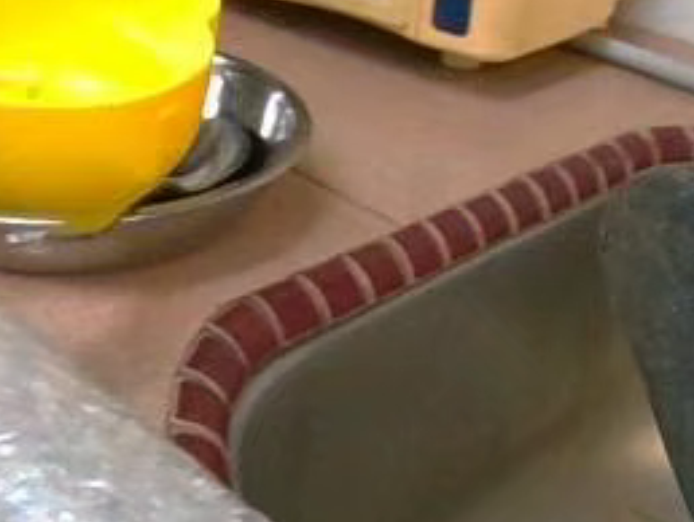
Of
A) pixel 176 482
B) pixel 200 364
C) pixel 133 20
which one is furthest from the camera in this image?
pixel 133 20

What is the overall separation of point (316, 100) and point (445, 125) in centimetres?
5.5

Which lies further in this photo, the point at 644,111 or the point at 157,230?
the point at 644,111

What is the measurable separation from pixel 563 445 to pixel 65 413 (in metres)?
0.312

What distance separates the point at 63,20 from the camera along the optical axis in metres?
0.372

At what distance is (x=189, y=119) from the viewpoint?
33.1cm

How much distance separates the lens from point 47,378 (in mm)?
197

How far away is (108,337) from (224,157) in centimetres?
8.6

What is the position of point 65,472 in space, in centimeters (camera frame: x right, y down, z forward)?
(-4.7, 3.5, 17.8)

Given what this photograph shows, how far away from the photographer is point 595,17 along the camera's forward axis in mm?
495

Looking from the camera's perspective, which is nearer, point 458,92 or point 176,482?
point 176,482

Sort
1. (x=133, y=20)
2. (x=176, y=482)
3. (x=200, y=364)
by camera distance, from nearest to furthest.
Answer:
(x=176, y=482), (x=200, y=364), (x=133, y=20)

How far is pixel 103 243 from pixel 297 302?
6.1cm

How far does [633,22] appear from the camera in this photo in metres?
0.567

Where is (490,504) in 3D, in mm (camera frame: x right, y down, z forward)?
(54, 94, 444)

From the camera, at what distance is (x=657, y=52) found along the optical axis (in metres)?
0.538

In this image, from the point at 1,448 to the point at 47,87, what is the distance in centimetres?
22.0

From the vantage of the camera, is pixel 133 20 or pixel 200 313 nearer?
pixel 200 313

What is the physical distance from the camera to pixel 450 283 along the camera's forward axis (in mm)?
376

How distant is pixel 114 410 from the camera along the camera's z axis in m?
0.195

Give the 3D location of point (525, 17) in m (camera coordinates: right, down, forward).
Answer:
(0.072, -0.100, 0.450)

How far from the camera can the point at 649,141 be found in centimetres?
45.2

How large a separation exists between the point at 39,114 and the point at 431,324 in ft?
0.503
